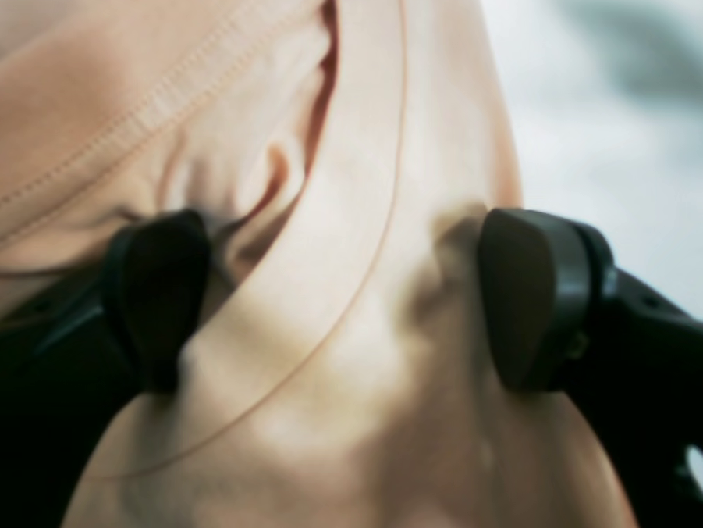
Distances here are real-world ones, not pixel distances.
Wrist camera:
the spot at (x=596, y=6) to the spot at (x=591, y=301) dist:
4.6 in
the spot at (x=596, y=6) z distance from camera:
5.3 in
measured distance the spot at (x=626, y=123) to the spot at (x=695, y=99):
0.9 in
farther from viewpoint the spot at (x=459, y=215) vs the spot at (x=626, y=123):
The spot at (x=626, y=123)
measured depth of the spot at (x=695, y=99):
5.1 in
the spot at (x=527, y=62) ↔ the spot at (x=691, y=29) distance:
2.0 in
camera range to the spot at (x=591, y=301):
2.7 in
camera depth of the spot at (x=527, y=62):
5.3 in
